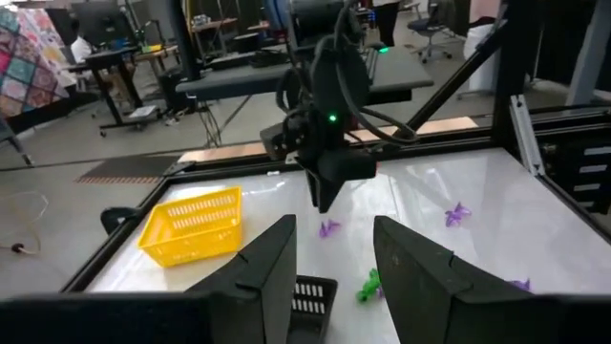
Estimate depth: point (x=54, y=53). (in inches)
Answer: 189.5
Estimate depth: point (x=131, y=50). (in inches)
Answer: 140.2
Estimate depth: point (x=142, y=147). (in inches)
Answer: 129.8
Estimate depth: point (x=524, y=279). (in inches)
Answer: 13.9
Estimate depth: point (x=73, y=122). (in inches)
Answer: 183.8
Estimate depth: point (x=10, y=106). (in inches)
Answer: 170.6
